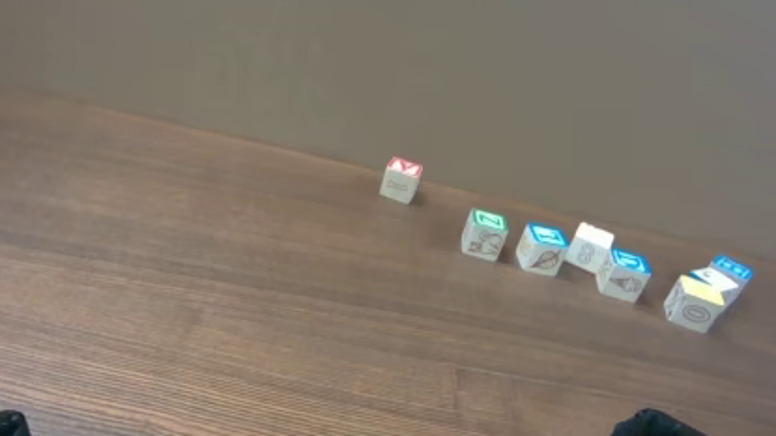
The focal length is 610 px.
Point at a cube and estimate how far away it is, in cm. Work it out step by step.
Position in the image: (543, 246)
Opposite edges: (518, 243), (563, 254)
Span in the image = √((563 - 518)² + (254 - 243)²) = 46 px
Real span ≈ 3.7 cm
Depth = focal length × real span / span in the image = 610 × 3.7 / 46 = 49.1 cm
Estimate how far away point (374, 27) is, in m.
0.565
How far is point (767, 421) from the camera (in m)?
0.401
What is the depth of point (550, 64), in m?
0.567
